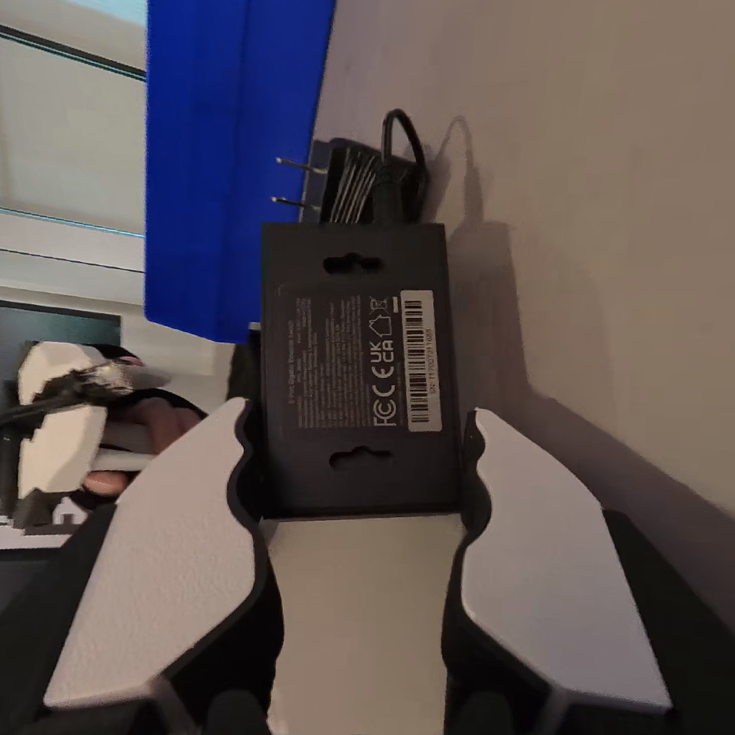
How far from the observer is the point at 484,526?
0.083 m

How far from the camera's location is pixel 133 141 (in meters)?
2.582

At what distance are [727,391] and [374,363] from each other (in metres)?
0.077

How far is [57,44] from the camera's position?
2360mm

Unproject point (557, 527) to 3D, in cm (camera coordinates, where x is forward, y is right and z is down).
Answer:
(8.2, 3.4, 3.0)

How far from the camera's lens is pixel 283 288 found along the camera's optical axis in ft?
0.449

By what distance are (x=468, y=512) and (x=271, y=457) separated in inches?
2.02

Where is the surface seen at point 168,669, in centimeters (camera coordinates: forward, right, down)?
(5.6, -2.6, 3.9)

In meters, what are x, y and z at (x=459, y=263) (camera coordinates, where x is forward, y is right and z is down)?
(0.182, 0.033, -0.034)

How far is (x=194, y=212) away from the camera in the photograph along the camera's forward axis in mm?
340

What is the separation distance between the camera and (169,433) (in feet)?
0.908

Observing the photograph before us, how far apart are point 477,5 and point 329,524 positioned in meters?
0.242

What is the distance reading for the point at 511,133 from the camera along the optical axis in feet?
0.538

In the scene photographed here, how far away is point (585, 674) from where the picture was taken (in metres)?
0.057

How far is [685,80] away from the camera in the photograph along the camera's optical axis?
0.114m

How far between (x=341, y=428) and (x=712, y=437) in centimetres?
8.1
